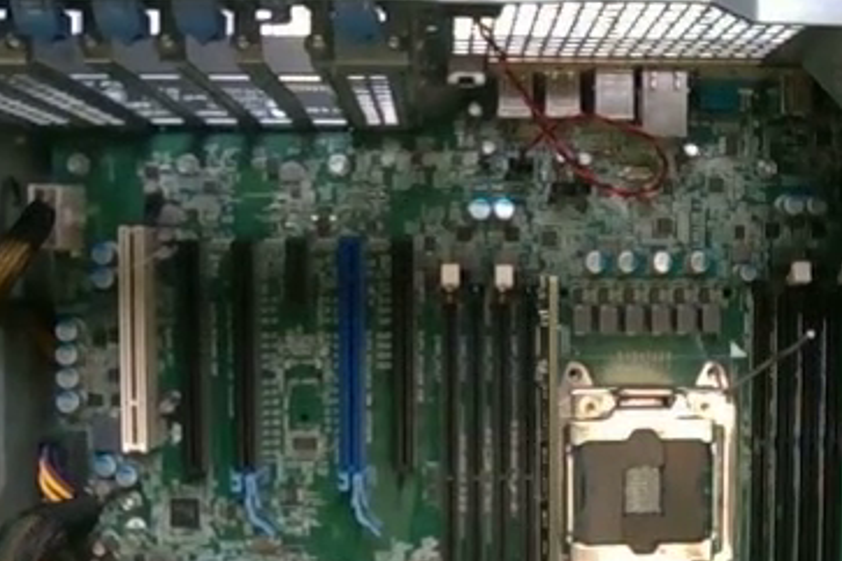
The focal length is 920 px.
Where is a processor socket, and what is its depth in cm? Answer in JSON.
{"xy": [650, 450], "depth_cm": 36.8}
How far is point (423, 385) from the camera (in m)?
0.365
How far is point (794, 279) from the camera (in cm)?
35.0
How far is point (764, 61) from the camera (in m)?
0.329
